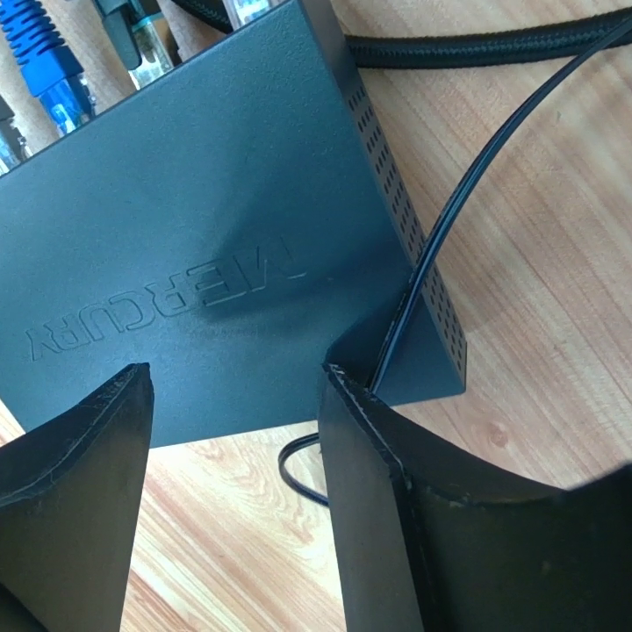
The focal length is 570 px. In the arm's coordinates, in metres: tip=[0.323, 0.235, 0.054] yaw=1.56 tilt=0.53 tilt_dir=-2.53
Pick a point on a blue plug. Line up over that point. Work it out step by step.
Blue plug: at (45, 58)
Going straight down, the gripper lands at: (244, 360)
Error right in the picture ≈ -0.053 m
Error up in the picture ≈ 0.077 m
Picture right, in the arm's axes = (cos(yaw), sin(yaw)) = (cos(1.56), sin(1.56)) = (0.011, 1.000)
Picture up, in the arm's axes = (-sin(yaw), cos(yaw)) = (-1.000, 0.011)
Move = error right × picture right + error up × picture up = -0.053 × (0.011, 1.000) + 0.077 × (-1.000, 0.011) = (-0.078, -0.052) m
New position = tip + move = (0.323, 0.235) + (-0.078, -0.052) = (0.245, 0.183) m
Distance to move = √((-0.078)² + (-0.052)²) = 0.094 m
Lined up to begin with (within 0.02 m)? 0.094 ≥ 0.02, so no
